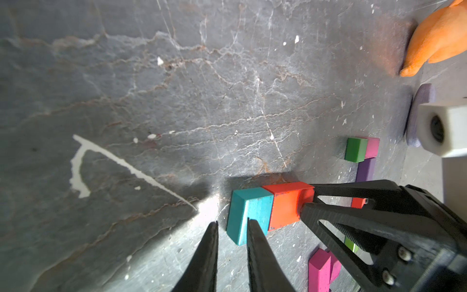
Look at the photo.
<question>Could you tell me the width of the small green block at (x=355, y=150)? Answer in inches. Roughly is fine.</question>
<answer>Roughly 1 inch.</answer>
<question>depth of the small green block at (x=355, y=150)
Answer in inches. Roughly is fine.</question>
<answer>It's roughly 9 inches from the lens.</answer>
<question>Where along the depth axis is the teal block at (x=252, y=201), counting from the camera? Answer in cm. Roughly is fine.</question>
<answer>It's about 11 centimetres away.</answer>
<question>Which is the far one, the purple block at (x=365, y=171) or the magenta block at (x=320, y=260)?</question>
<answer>Probably the purple block.</answer>
